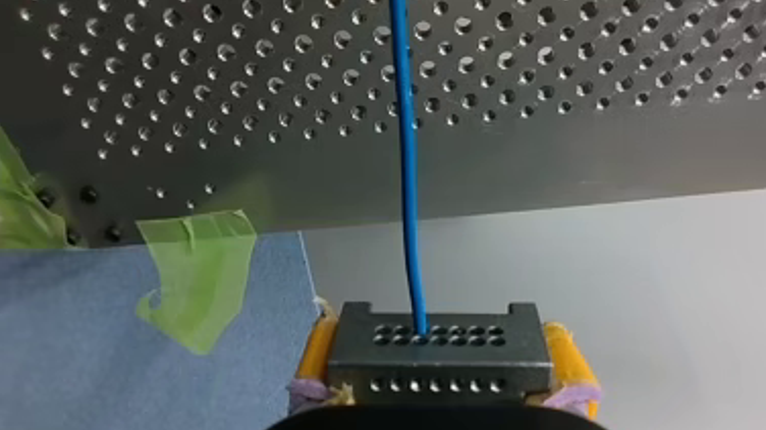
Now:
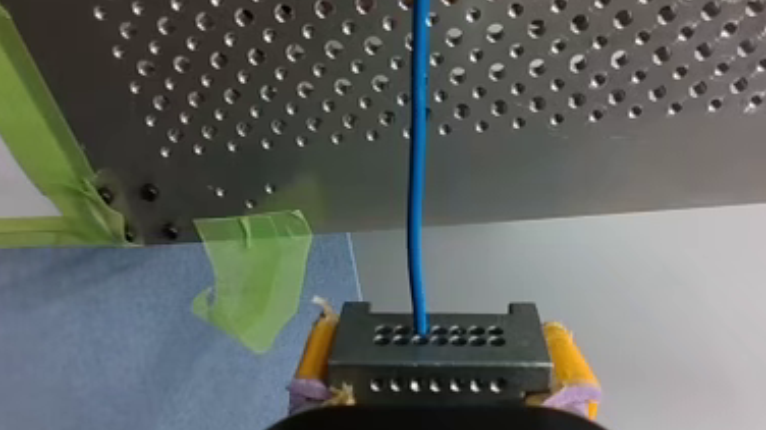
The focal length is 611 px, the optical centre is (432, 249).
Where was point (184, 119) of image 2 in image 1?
[119, 120]
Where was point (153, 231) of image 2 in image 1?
[96, 234]
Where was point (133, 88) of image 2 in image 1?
[66, 90]
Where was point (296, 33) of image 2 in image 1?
[226, 32]
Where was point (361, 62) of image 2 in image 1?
[293, 61]
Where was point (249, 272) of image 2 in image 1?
[195, 273]
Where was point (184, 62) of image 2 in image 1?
[116, 63]
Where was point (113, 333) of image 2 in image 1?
[64, 338]
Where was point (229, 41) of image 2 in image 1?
[159, 42]
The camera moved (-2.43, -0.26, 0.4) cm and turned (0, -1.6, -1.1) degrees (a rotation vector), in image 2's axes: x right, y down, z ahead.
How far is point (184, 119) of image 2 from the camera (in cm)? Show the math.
Same point in image 1: (119, 120)
Lens distortion: small
Without the rotation = (119, 120) rotated by (0, 1.6, 1.1) degrees = (143, 116)
Shift in x = 143 - 184 = -41 px
Pixels from centre = 143 - 432 = -289 px
Depth = (focal length × move right - pixels from centre × move ahead) / shift = (611 × (-2.43) - (-289) × 0.4) / (-41) = (-1484.73 - (-115.6)) / (-41) = -1369.13 / (-41) = 33.4 cm
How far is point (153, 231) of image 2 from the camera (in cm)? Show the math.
Same point in image 1: (96, 234)
Lens distortion: small
Without the rotation = (96, 234) rotated by (0, 1.6, 1.1) degrees = (118, 228)
Shift in x = 118 - 153 = -35 px
Pixels from centre = 118 - 432 = -314 px
Depth = (focal length × move right - pixels from centre × move ahead) / shift = (611 × (-2.43) - (-314) × 0.4) / (-35) = (-1484.73 - (-125.6)) / (-35) = -1359.13 / (-35) = 38.8 cm
